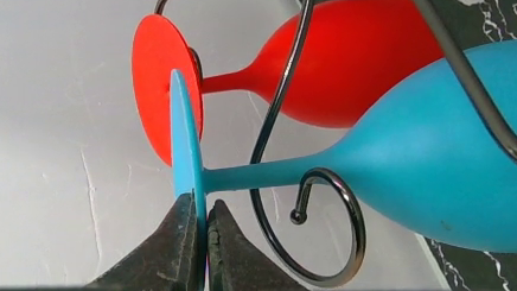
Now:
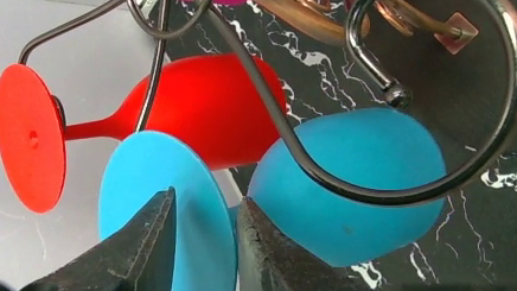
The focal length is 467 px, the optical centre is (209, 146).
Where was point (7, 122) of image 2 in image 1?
[144, 76]
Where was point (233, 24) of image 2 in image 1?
out of view
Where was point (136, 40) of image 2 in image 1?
out of view
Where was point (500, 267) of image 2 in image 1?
out of view
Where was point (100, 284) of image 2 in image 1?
on the gripper
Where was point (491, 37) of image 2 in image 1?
out of view
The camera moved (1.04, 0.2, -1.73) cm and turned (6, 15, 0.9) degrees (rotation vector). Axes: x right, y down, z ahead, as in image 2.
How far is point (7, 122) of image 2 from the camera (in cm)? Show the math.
Same point in image 1: (144, 76)
Lens distortion: small
Without the rotation = (144, 76) rotated by (-6, -15, -0.9) degrees = (12, 124)
Parallax in x = 12 - 7 = 5 px, too small to triangulate
Depth by eye ≈ 24.5 cm
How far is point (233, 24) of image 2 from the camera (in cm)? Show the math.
Same point in image 1: out of view, so can't triangulate
Depth by eye ≈ 56.8 cm
